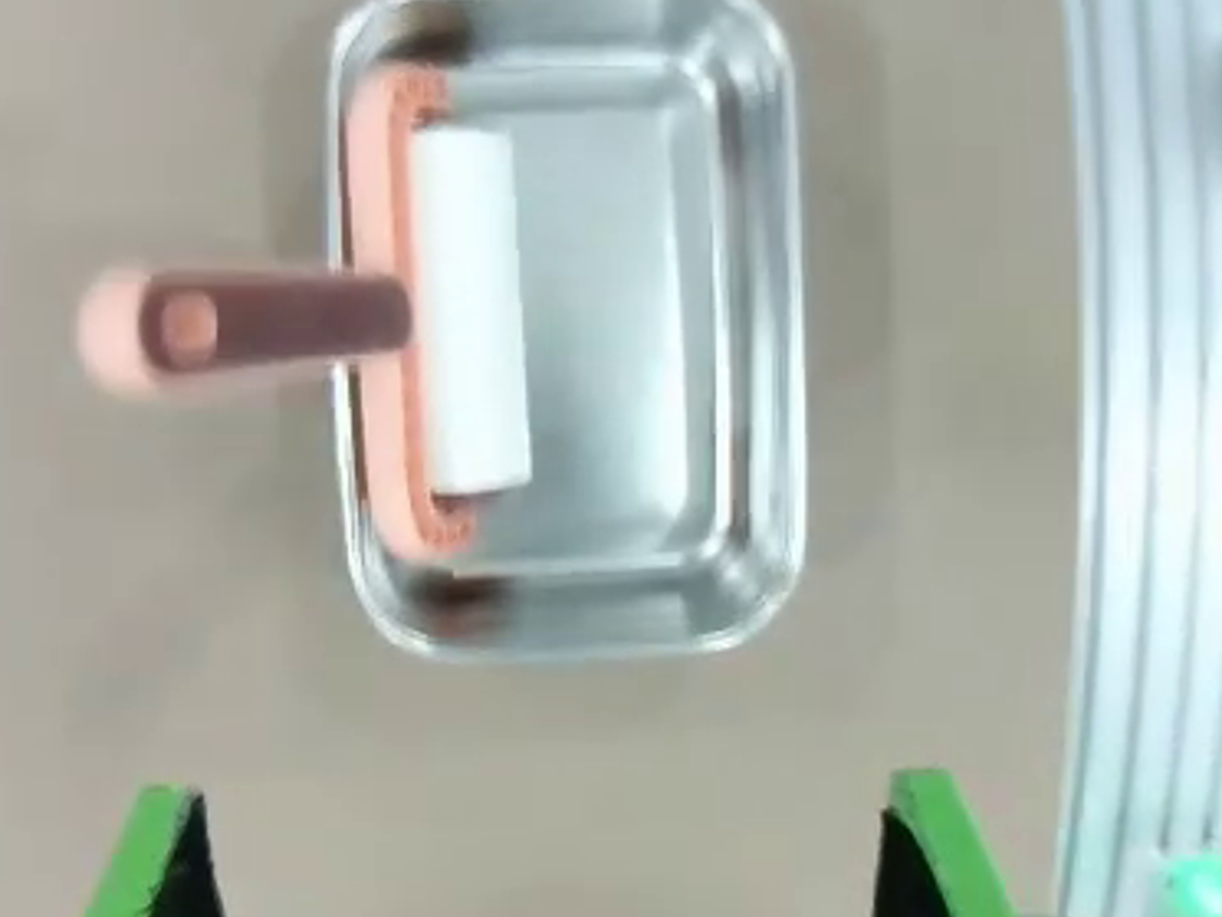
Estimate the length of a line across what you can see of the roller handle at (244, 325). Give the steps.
True size ≈ 2.1 cm
Opposite edges: (244, 271), (244, 373)
Apparent size = 373 − 271 = 102 px
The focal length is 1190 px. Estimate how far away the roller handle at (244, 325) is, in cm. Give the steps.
Distance = focal length × true size ÷ apparent size = 1190 × 2.1 ÷ 102 = 24.5 cm
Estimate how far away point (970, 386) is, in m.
0.380
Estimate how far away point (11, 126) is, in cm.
35.7
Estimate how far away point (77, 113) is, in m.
0.358
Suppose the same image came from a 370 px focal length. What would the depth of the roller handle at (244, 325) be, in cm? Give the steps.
Distance = focal length × true size ÷ apparent size = 370 × 2.1 ÷ 102 = 7.6 cm
